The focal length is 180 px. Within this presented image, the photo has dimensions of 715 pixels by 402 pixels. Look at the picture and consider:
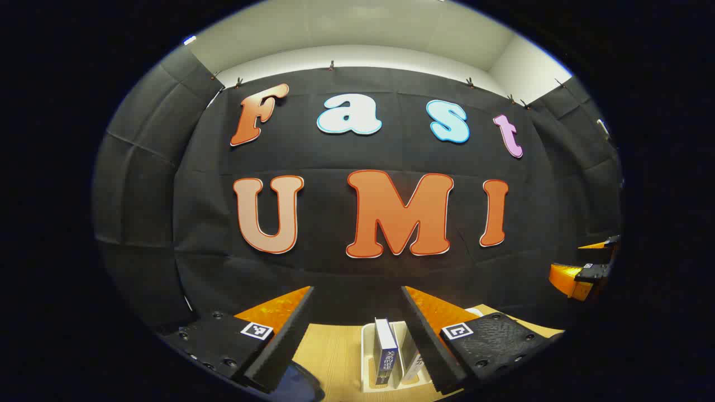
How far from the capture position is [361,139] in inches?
24.99

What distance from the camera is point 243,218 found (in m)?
0.629

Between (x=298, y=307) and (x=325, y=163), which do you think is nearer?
(x=298, y=307)

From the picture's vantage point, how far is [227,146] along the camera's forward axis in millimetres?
632

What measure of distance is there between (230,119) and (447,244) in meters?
1.182

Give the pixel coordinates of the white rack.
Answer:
(366, 352)

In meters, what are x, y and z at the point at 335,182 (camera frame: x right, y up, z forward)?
(-0.070, 0.088, 0.635)

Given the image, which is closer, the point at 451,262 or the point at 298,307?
the point at 298,307

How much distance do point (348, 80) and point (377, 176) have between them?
1.835ft

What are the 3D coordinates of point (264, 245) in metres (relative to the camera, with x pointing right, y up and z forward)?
(-0.363, -0.189, 0.633)

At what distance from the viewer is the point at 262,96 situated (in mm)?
639

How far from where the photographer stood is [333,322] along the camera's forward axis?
64.2 centimetres

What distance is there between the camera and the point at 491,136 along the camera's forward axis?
63.3 centimetres

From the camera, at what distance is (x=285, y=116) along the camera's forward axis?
2.099ft

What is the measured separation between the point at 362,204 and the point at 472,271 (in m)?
0.612

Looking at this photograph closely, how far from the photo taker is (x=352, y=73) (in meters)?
0.646

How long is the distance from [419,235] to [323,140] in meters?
0.543
